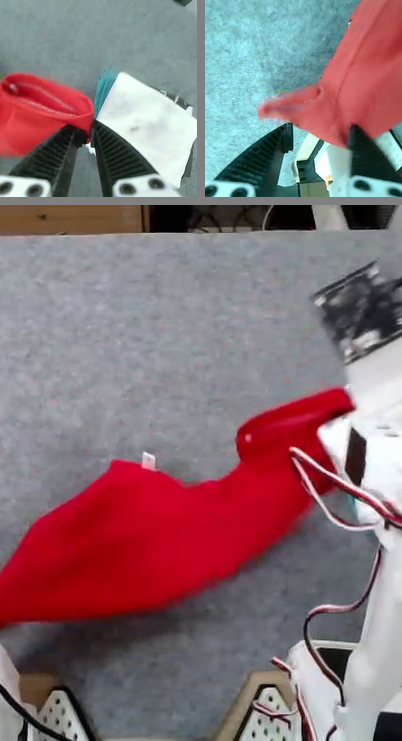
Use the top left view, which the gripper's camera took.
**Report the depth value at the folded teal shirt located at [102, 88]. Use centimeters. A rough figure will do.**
Roughly 33 cm.

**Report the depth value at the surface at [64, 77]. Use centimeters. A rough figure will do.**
Roughly 32 cm.

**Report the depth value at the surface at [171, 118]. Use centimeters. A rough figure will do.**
Roughly 31 cm.

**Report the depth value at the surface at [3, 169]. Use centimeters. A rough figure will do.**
Roughly 27 cm.

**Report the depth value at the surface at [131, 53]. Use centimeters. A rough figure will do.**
Roughly 37 cm.

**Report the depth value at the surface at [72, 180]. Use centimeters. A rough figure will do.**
Roughly 30 cm.

